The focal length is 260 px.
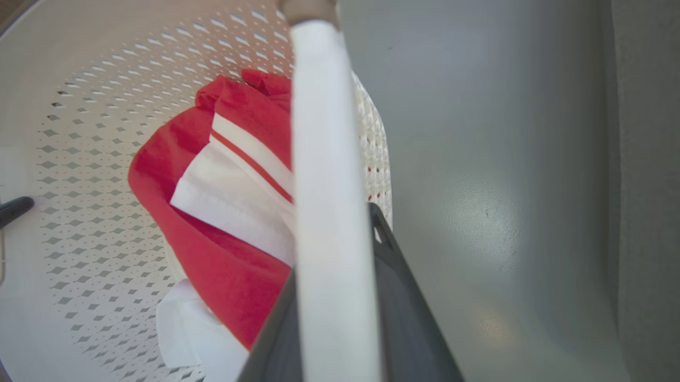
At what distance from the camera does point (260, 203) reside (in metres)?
0.157

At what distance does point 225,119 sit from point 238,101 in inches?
0.66

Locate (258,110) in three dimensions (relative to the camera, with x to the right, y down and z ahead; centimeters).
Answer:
(-5.1, -5.1, 16.5)

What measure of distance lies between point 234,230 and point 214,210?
0.058 feet

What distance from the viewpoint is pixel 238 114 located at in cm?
16.4

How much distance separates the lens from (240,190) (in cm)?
15.9

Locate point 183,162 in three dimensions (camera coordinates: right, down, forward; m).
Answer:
(-0.104, -0.019, 0.173)

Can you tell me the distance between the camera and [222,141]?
159 millimetres

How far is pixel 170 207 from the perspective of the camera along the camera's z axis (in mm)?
157

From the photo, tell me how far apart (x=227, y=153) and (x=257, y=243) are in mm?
59

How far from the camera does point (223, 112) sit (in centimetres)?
16.2

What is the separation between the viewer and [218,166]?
6.40 inches

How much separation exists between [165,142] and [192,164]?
0.116 ft

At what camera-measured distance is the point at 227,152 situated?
16.0 centimetres

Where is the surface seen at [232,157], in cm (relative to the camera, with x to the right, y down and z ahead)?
(-6.5, -2.0, 15.8)

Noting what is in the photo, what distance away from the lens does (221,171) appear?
162mm
